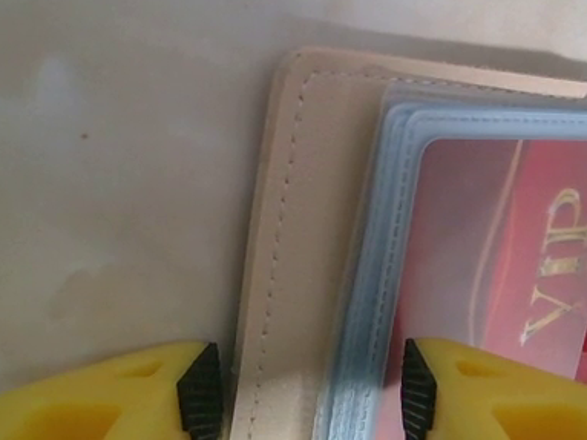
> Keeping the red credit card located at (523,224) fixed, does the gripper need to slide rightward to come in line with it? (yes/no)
yes
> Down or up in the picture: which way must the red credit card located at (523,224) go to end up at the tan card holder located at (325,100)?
up
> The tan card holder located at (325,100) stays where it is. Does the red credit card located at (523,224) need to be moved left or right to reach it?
left
